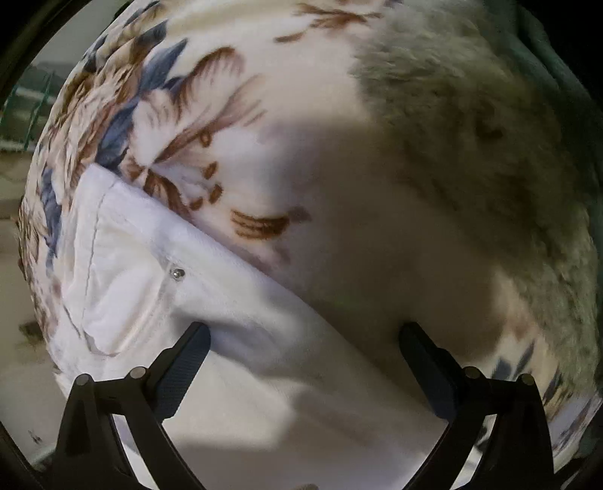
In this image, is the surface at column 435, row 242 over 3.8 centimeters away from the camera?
Yep.
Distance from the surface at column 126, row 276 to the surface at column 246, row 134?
10.5 centimeters.
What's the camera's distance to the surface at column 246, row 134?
8.8 centimeters.
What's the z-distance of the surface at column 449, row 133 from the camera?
7.5 centimeters.
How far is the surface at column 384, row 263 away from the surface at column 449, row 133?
6.4 centimeters.
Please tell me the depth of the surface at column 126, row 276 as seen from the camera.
10.7 centimeters.
